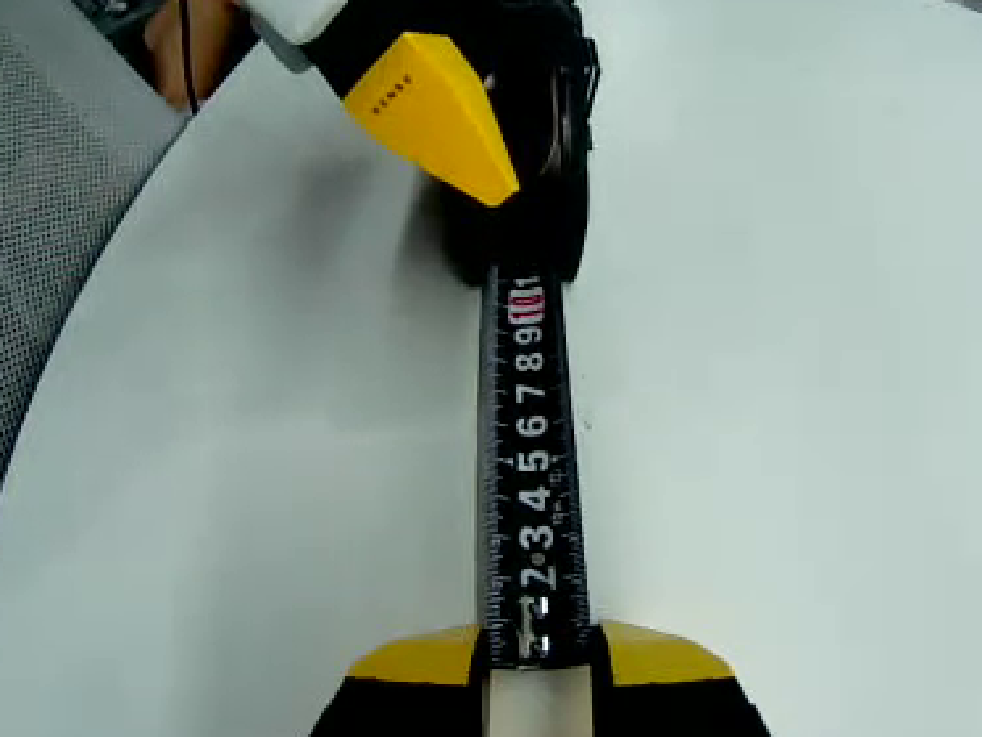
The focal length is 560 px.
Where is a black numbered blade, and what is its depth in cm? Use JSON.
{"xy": [535, 601], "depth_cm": 11.6}
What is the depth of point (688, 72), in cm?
26.2
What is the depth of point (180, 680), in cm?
11.9
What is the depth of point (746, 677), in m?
0.12
